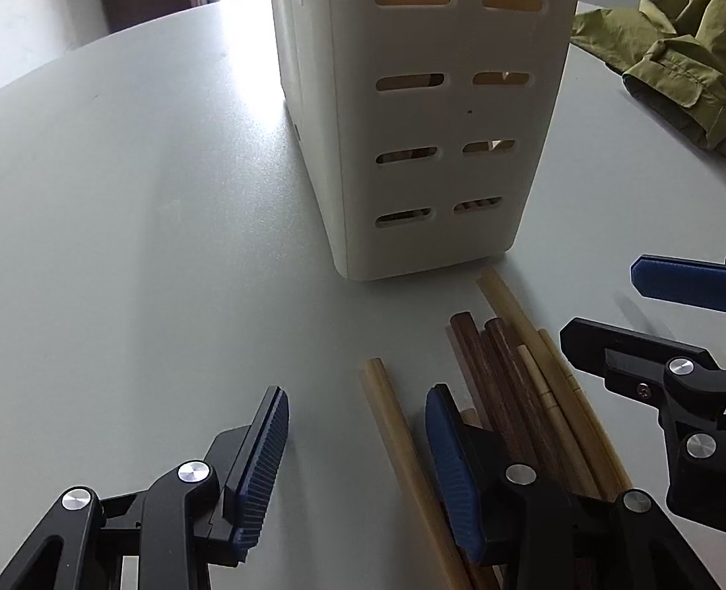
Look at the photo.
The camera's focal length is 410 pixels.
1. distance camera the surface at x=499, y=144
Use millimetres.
120 mm
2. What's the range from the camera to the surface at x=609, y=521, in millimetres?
63 mm
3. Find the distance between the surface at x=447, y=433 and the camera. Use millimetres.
95 mm
